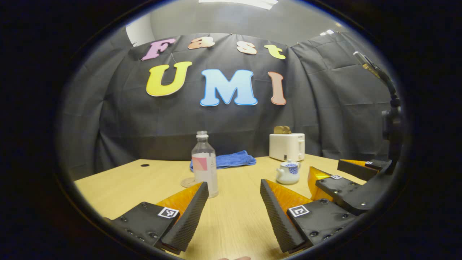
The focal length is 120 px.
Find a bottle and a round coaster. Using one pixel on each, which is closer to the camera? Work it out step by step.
Bottle: pixel (203, 152), depth ~ 27.8 cm
Round coaster: pixel (188, 181), depth ~ 38.8 cm
Depths: 27.8 < 38.8
Answer: bottle
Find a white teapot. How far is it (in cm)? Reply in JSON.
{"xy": [287, 177], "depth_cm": 31.6}
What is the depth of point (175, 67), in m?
0.687
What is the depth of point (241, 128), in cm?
74.5
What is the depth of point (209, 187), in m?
0.282
